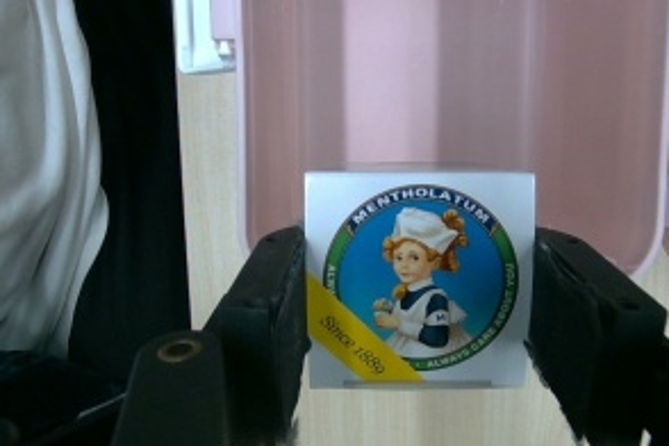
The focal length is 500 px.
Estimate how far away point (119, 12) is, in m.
0.339
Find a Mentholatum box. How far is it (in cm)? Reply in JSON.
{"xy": [417, 233], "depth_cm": 9.0}
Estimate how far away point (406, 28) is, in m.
0.290
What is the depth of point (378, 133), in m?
0.299
